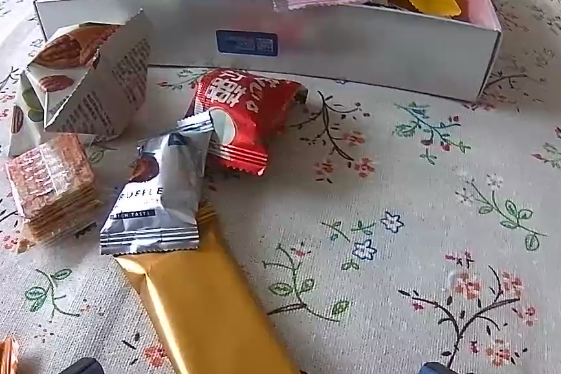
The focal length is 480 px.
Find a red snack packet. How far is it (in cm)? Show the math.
Position in the image: (247, 107)
Edges: (191, 104), (277, 128)
Apparent span = sqrt((277 - 191)^2 + (128 - 104)^2) = 89 px
Actual span: about 3.6 cm
Distance from the camera = focal length * actual span / apparent span = 480 * 3.6 / 89 = 19.4 cm
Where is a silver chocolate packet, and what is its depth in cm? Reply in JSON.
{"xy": [153, 211], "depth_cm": 16.8}
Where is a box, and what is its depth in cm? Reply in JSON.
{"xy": [444, 57], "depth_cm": 21.4}
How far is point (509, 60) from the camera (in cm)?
26.6
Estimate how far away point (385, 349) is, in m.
0.159
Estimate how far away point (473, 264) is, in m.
0.178
